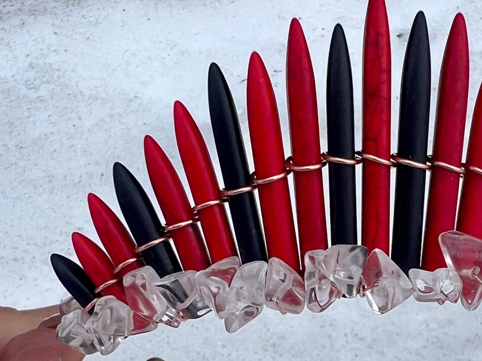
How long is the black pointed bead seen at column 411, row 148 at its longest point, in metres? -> 0.047
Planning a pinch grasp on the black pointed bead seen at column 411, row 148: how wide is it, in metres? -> 0.005
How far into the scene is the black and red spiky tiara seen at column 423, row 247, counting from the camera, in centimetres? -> 24.6
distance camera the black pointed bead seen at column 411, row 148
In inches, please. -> 9.2
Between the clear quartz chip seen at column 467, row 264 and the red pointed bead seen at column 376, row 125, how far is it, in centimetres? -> 3.1
